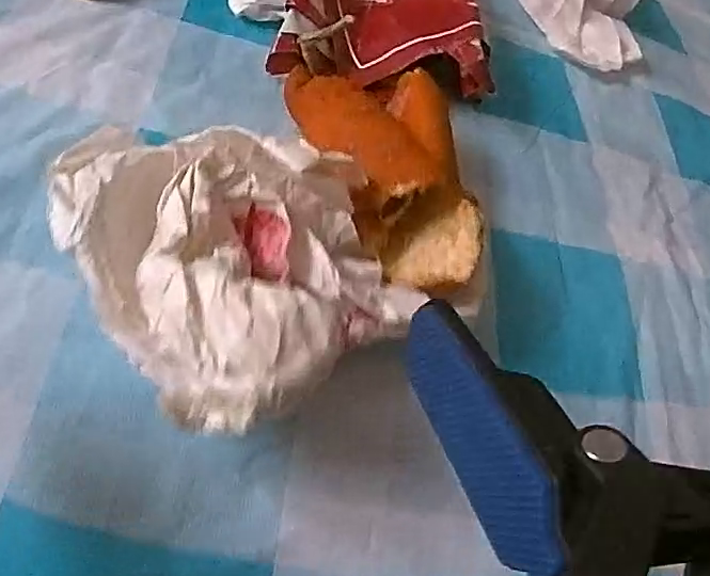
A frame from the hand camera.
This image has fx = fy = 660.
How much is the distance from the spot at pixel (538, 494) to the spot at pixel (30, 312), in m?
about 0.114 m
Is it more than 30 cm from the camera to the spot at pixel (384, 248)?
nope
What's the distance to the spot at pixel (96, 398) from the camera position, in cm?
about 13.4 cm
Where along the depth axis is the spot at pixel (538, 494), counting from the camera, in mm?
about 81 mm
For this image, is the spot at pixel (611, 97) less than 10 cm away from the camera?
nope
